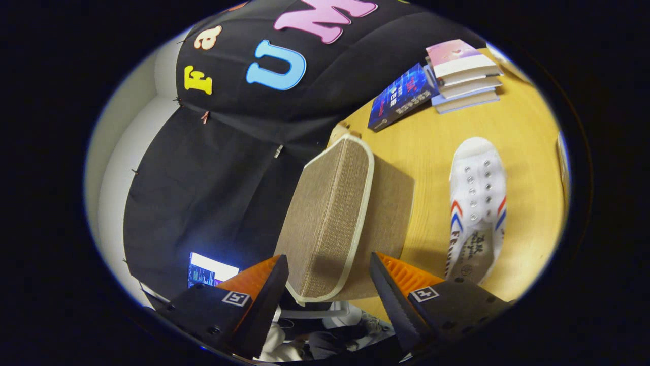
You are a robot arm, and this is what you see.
Q: What depth does the camera see the blue book at column 401, row 96 at?
A: 160 millimetres
B: 348 millimetres
A: B
Q: What depth does the camera see the lit screen at column 210, row 269 at?
A: 643 millimetres
B: 998 millimetres
A: A
Q: What depth does the camera see the wooden table at column 431, row 137 at?
A: 481 millimetres
B: 1189 millimetres
C: 306 millimetres
D: 756 millimetres
A: C
